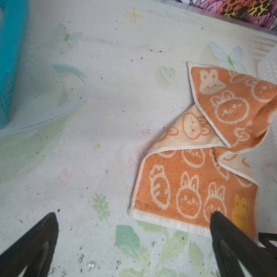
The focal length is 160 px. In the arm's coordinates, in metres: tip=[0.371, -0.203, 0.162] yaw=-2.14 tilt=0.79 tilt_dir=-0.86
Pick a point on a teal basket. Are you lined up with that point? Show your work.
Teal basket: pixel (2, 96)
Where the gripper would land, going straight down: (104, 199)
Offset right in the image ≈ -0.101 m
Offset up in the image ≈ 0.087 m
Image right, in the arm's axes = (cos(yaw), sin(yaw)) = (cos(-2.14), sin(-2.14)) = (-0.539, -0.842)
Image up, in the arm's axes = (-sin(yaw), cos(yaw)) = (0.842, -0.539)
Move = offset right × image right + offset up × image up = -0.101 × (-0.539, -0.842) + 0.087 × (0.842, -0.539) = (0.128, 0.038) m
Goal = tip + move = (0.371, -0.203) + (0.128, 0.038) = (0.499, -0.165) m
Distance to move = √(0.128² + 0.038²) = 0.134 m
Lined up (within 0.02 m)? 0.134 ≥ 0.02, so no
